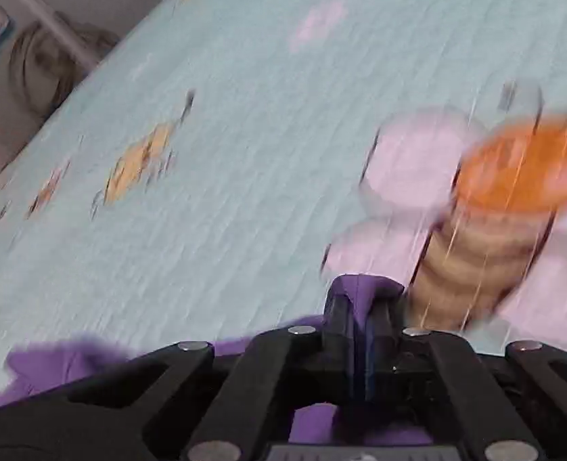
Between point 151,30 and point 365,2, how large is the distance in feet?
2.033

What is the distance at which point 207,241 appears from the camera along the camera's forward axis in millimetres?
222

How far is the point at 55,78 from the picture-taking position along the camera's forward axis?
2028mm

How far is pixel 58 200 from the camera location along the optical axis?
0.501 metres

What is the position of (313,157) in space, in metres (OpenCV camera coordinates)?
(0.012, -0.029, 0.201)

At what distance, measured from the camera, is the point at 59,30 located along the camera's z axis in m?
1.892

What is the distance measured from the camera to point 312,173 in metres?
0.195

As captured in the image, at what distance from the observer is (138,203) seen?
0.312 meters

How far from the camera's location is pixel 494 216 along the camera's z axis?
0.406ft

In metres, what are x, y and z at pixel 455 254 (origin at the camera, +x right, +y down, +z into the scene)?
(0.045, 0.007, 0.126)

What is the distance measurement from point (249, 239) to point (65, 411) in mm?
136

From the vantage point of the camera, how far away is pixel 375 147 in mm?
176

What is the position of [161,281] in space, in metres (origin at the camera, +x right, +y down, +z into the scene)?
(-0.058, 0.024, 0.232)

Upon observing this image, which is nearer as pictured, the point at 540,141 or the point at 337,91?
the point at 540,141

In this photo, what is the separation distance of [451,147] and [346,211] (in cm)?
4.1

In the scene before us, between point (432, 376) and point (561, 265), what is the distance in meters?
0.046

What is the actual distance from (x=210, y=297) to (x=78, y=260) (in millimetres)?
188

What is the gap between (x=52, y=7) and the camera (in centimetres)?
183.1

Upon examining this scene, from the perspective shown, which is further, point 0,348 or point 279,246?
point 0,348

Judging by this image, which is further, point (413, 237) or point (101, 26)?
point (101, 26)

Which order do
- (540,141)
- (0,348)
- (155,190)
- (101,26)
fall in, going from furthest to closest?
(101,26), (0,348), (155,190), (540,141)

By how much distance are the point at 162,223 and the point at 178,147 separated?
71 mm

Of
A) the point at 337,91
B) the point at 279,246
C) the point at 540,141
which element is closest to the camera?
the point at 540,141
